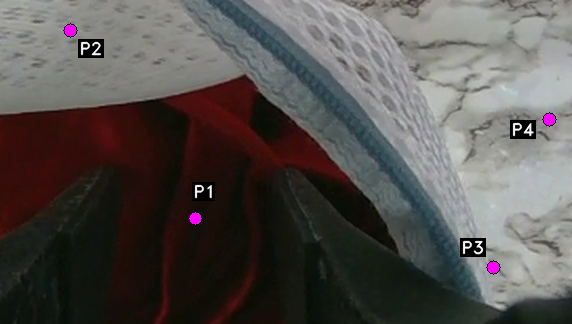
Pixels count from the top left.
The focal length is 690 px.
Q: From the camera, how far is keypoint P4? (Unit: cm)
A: 21.9
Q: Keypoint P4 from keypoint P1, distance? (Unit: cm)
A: 11.5
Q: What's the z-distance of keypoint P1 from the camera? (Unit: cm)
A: 18.2
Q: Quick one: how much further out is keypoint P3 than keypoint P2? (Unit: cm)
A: 12.5
